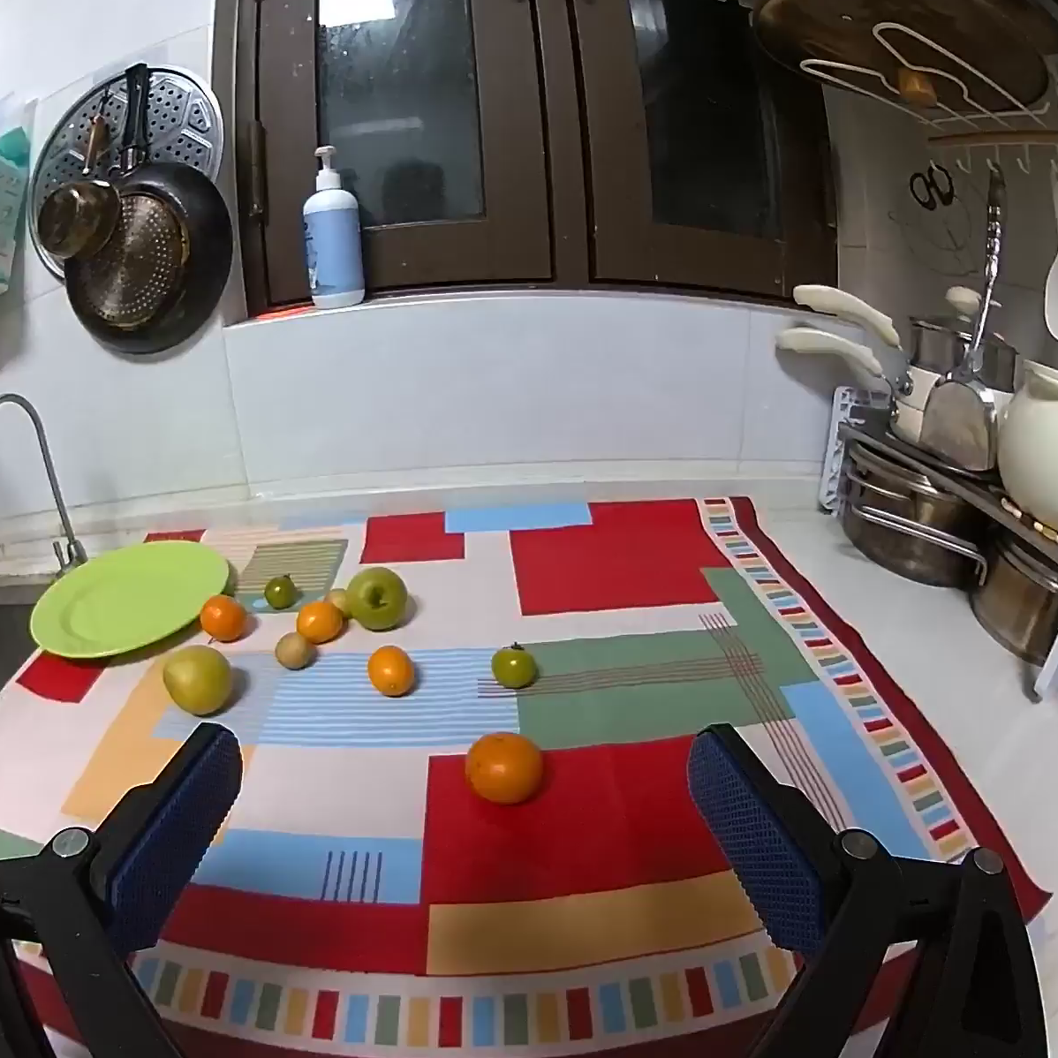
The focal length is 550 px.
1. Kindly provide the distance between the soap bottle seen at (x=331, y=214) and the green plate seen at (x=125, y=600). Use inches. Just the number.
17.5
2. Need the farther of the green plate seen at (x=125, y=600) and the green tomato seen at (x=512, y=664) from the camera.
green plate
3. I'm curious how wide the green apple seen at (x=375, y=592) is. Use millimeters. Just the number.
46
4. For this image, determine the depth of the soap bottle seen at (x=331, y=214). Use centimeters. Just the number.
46.3
